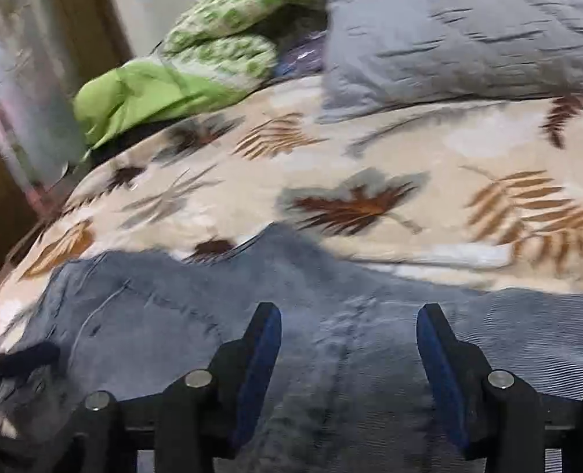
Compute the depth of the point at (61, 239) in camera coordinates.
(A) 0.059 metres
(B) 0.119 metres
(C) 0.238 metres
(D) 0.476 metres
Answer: D
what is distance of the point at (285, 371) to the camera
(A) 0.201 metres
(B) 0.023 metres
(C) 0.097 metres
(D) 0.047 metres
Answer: A
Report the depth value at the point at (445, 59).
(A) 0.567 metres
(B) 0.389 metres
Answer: B
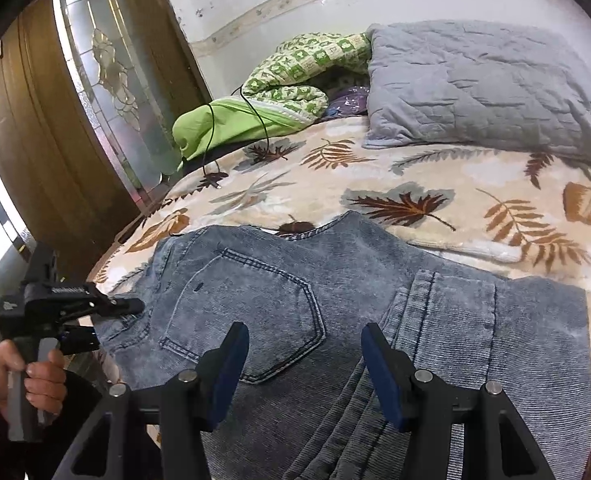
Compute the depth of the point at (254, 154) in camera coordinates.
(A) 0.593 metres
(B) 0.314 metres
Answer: A
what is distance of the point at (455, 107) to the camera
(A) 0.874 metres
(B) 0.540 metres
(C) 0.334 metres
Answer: C
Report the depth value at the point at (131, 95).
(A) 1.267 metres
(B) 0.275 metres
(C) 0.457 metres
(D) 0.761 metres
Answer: D
